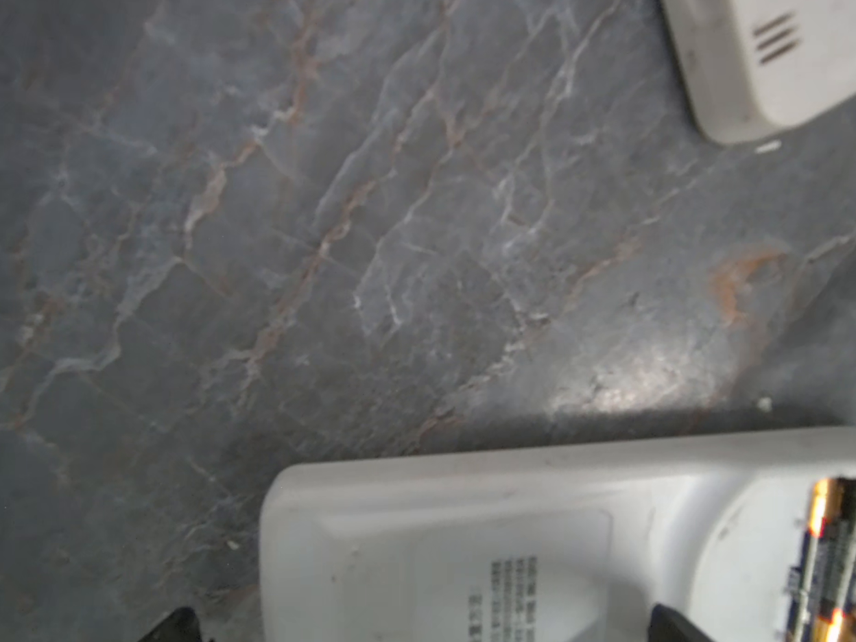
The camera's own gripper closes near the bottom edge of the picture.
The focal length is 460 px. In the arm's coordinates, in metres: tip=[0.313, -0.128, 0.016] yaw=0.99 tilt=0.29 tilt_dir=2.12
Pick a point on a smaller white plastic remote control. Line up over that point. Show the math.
Smaller white plastic remote control: pixel (451, 553)
Spot straight below the gripper: (423, 633)
Offset right in the image ~ 0.005 m
Offset up in the image ~ 0.020 m
Image right, in the arm's axes = (cos(yaw), sin(yaw)) = (cos(0.99), sin(0.99)) = (0.549, 0.836)
Image up, in the arm's axes = (-sin(yaw), cos(yaw)) = (-0.836, 0.549)
Move = offset right * image right + offset up * image up = 0.005 * (0.549, 0.836) + 0.020 * (-0.836, 0.549) = (-0.014, 0.015) m
Goal = tip + move = (0.313, -0.128) + (-0.014, 0.015) = (0.299, -0.113) m
Distance to move = sqrt((-0.014)**2 + 0.015**2) = 0.021 m
Lined up before the move (within 0.02 m)? 0.021 >= 0.02, so no
